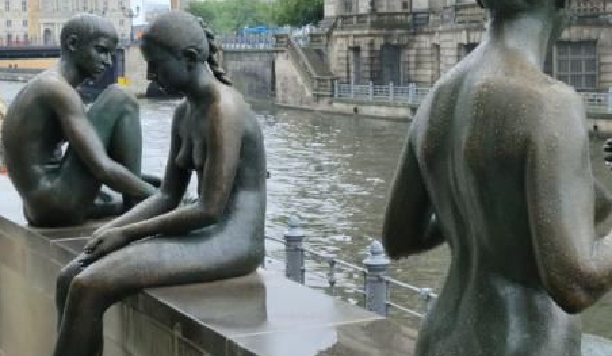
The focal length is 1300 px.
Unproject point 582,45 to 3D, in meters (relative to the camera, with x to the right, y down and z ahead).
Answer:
(9.86, -4.73, 46.36)

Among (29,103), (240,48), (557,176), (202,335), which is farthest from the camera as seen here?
(240,48)

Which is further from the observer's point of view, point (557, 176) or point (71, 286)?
point (71, 286)

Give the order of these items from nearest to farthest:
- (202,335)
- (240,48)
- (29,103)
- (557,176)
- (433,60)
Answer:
(557,176) → (202,335) → (29,103) → (433,60) → (240,48)

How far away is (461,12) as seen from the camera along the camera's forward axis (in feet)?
174

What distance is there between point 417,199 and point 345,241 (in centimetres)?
1803

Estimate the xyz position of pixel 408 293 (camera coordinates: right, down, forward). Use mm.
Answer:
(1345, 1514, 17126)

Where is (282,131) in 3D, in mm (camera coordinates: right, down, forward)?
(-867, -1684, 47594)

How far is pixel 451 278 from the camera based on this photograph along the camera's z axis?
11.3 ft

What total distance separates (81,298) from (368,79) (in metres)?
54.5

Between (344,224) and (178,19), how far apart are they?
18.3 m

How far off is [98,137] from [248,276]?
148 cm

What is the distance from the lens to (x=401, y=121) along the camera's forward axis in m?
49.4

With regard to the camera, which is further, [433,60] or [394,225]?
[433,60]

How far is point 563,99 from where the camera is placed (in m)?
3.11

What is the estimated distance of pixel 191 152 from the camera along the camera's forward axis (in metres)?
5.66

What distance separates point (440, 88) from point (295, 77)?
59.3 m

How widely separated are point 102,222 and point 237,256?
1.89 meters

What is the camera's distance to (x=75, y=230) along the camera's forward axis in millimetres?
7057

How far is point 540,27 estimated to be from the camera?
3.31 meters

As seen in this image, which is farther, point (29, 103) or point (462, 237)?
point (29, 103)

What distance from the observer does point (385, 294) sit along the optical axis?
8.98m

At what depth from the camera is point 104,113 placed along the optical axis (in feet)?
23.0
